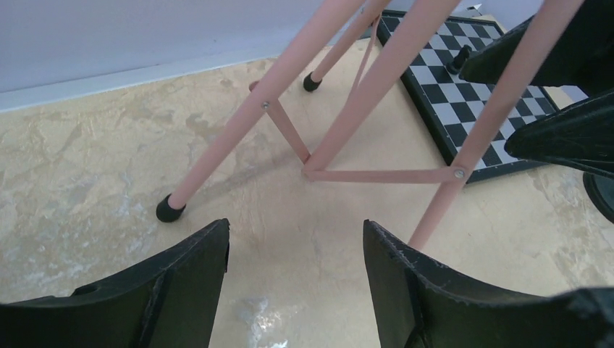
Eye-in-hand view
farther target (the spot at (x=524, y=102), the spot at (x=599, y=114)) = spot at (x=524, y=102)
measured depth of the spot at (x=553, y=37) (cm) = 13.6
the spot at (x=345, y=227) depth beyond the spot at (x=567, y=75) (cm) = 14.4
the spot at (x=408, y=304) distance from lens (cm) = 8.3
